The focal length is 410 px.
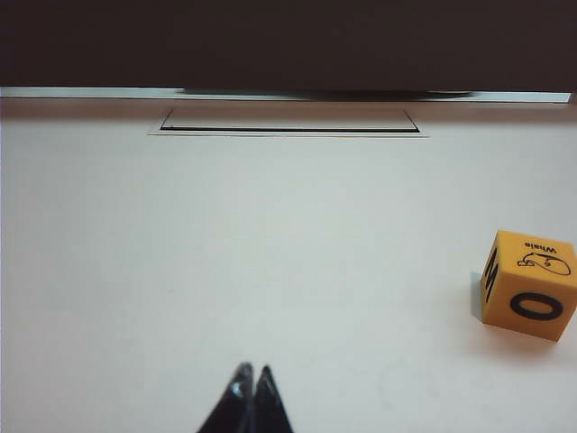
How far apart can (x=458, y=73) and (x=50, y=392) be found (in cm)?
68.8

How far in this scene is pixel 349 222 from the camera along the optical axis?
405mm

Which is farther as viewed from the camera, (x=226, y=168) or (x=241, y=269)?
(x=226, y=168)

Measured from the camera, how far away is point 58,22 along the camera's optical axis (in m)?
0.62

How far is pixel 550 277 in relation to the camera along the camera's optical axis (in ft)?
0.87

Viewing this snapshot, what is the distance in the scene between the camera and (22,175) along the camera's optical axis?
474 mm

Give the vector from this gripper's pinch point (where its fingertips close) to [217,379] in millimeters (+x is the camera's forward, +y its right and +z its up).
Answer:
(162, -40, -63)

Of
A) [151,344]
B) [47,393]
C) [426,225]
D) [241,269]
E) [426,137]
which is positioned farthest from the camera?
[426,137]

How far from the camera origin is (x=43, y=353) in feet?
0.89

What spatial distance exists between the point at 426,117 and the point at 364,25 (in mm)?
172

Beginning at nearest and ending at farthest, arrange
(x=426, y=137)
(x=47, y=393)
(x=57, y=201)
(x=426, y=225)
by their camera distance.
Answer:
(x=47, y=393), (x=426, y=225), (x=57, y=201), (x=426, y=137)

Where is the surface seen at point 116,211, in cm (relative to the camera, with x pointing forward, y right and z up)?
(41.5, -18.1, 0.6)

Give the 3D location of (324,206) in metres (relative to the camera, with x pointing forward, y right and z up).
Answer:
(0.429, 0.029, 0.012)

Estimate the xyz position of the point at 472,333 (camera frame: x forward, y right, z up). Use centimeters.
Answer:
(29.0, 12.5, -8.2)

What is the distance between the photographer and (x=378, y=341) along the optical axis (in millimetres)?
283

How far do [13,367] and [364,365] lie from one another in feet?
0.74

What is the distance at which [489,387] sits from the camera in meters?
0.26

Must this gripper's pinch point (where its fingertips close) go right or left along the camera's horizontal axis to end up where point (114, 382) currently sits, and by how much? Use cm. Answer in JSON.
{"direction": "left", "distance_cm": 10.3}

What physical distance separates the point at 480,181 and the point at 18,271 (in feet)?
1.55

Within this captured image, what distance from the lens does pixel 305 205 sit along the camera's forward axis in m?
0.43

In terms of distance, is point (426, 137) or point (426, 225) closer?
point (426, 225)

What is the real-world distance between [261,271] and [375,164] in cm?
24.1

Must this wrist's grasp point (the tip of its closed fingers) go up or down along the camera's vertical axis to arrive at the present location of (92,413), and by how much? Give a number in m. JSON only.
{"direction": "down", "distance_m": 0.075}

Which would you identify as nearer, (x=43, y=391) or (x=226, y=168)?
(x=43, y=391)

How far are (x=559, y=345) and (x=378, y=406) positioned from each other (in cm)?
14.0

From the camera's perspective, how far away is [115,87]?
0.70m

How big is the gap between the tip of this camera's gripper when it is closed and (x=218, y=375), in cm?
18.0
